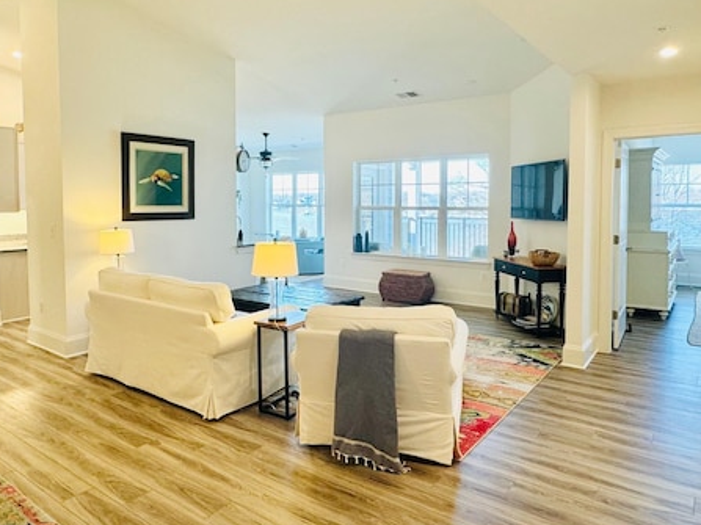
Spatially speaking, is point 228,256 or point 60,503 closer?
point 60,503

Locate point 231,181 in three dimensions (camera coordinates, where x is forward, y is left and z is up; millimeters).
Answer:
(6269, 1516, 1045)

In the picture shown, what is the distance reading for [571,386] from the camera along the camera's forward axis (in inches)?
166

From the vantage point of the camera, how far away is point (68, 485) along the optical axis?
2647 millimetres

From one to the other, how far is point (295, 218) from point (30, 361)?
8.46 metres

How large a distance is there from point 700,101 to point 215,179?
16.3ft

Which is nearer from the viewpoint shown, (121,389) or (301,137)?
(121,389)

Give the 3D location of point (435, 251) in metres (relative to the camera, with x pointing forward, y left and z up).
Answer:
(7.72, -1.27, 0.19)

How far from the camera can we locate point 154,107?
531 centimetres

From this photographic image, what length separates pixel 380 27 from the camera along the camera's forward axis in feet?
17.1

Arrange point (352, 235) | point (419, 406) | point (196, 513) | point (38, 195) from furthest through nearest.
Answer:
point (352, 235) > point (38, 195) > point (419, 406) > point (196, 513)

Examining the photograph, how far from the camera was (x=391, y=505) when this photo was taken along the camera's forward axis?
2.56 metres

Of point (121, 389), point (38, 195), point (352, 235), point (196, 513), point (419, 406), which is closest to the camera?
point (196, 513)

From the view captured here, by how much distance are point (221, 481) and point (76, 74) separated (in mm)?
3961

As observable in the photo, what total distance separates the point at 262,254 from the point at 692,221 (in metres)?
8.44

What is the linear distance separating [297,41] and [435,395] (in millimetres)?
4482

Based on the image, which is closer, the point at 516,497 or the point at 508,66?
the point at 516,497

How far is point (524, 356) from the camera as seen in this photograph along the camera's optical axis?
4940 mm

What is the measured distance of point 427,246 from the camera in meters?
7.81

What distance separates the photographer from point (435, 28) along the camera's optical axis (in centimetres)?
519

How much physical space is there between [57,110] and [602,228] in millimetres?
5228

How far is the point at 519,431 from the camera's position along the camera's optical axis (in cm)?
338

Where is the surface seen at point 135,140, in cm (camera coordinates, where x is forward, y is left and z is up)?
(512, 226, 129)
